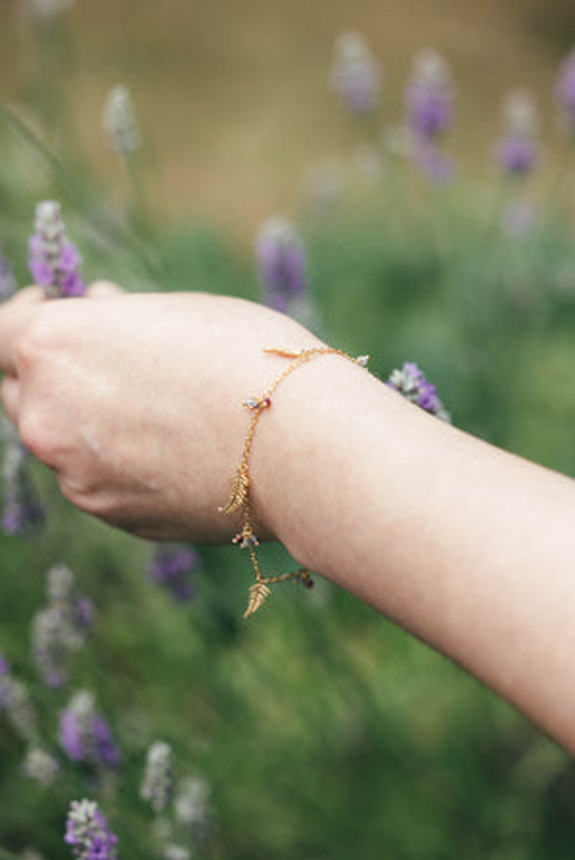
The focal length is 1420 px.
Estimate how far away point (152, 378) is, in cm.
41.3
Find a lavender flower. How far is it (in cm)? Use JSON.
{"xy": [60, 627], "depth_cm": 47.6}
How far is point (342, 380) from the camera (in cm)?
38.2
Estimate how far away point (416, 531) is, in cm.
34.9
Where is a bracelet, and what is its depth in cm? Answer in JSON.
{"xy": [246, 479], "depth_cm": 39.3}
